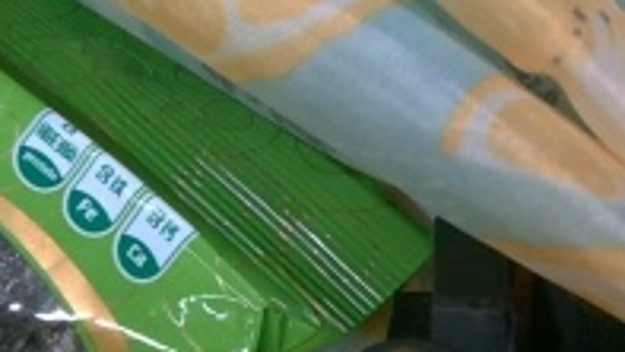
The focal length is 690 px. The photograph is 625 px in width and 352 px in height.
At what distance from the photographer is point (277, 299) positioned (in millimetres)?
88

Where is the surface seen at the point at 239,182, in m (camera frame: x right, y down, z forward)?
(-0.010, 0.001, 0.100)

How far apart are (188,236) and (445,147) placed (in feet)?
0.132

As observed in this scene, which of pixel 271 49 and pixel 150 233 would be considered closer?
pixel 271 49

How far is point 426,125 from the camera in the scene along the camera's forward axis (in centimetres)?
6.4

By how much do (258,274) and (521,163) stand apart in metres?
0.041

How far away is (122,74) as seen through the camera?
10.3 cm

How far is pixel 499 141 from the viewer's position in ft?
0.203

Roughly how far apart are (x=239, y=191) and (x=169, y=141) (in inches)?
0.49

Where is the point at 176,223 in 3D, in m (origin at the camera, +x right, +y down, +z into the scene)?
(-0.017, 0.006, 0.092)

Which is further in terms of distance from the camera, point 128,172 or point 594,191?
point 128,172

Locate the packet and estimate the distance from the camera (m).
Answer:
(20,217), 0.098 m

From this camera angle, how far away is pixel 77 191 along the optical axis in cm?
9.7

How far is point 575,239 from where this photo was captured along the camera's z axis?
6.1cm

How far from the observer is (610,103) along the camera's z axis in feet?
0.210

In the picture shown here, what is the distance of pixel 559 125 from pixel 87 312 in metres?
0.063

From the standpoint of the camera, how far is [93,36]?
0.322 feet
